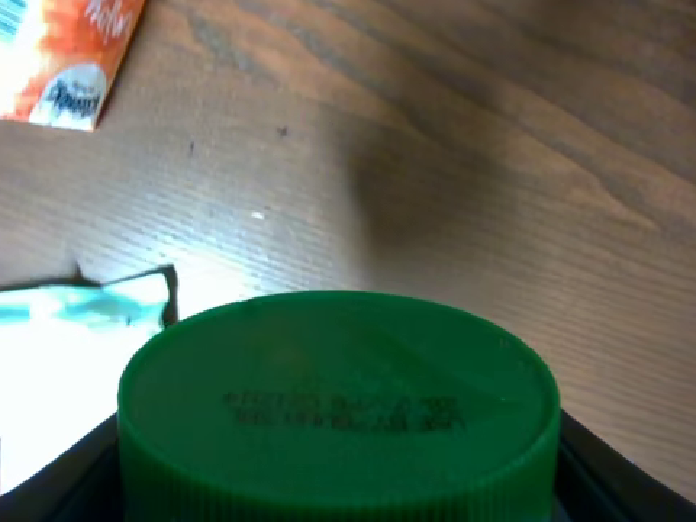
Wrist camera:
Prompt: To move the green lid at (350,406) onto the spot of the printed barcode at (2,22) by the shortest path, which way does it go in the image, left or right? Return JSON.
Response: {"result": "left"}

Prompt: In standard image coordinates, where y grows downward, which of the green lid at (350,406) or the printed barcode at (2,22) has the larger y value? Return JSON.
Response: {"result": "the green lid"}

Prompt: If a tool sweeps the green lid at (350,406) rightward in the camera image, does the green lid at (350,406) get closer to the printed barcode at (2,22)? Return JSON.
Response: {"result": "no"}

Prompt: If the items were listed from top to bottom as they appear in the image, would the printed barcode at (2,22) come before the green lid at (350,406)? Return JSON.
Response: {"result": "yes"}

